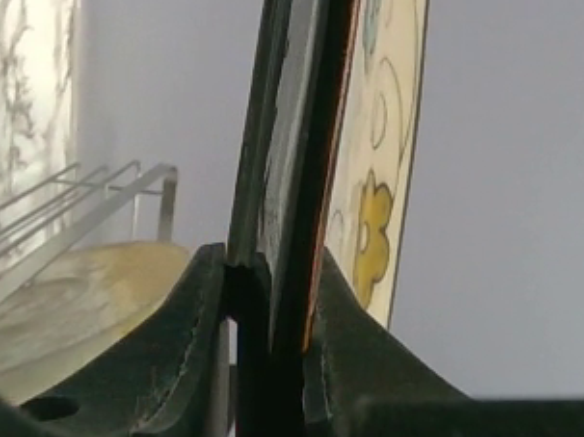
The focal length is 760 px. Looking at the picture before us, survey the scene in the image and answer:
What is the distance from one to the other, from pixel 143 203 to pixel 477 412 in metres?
0.70

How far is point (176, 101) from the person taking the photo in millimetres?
696

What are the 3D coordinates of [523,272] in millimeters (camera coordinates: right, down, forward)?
(210, 48, 691)

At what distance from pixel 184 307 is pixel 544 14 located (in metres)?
0.56

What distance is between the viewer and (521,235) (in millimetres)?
677

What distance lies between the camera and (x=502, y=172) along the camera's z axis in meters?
0.66

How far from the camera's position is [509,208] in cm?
66.9

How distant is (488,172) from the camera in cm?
66.0

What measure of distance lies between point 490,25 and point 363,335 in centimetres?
56.4

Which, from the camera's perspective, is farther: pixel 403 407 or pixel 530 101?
pixel 530 101

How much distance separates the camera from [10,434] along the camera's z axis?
0.04 m

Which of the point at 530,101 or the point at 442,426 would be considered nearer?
the point at 442,426

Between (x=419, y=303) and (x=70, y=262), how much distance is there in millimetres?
370

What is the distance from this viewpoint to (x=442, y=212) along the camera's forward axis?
68.4cm

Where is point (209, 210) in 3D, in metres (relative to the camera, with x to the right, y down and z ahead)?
(-0.080, -0.008, 0.734)

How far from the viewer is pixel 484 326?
2.362 feet

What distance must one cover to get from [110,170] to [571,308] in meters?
0.45

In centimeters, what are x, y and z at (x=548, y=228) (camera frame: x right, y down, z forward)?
(22.7, 0.8, 66.9)

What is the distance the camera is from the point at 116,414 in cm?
7.1

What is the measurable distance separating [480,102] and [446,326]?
0.724 feet
